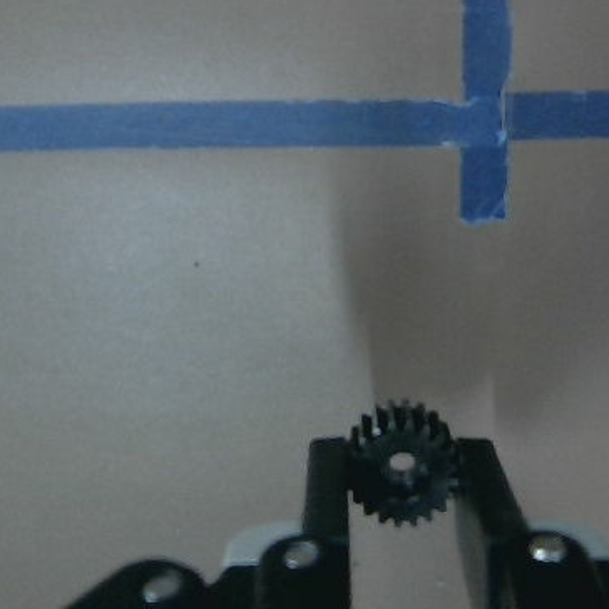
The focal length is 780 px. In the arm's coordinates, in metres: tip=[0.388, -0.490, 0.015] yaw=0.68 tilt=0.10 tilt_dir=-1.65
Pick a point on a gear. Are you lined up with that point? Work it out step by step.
Gear: at (404, 454)
Spot straight below the gripper: (400, 487)
Gap right in the picture: about 0.001 m
Gap up in the picture: about 0.012 m
Picture right, in the arm's axes = (cos(yaw), sin(yaw)) = (cos(0.68), sin(0.68)) = (0.778, 0.629)
Picture up, in the arm's axes = (-sin(yaw), cos(yaw)) = (-0.629, 0.778)
Move = gap right * picture right + gap up * picture up = 0.001 * (0.778, 0.629) + 0.012 * (-0.629, 0.778) = (-0.007, 0.010) m
New position = tip + move = (0.388, -0.490) + (-0.007, 0.010) = (0.381, -0.480) m
Distance to move = sqrt((-0.007)^2 + 0.010^2) = 0.012 m
Lined up (within 0.02 m)? 0.012 < 0.02, so yes
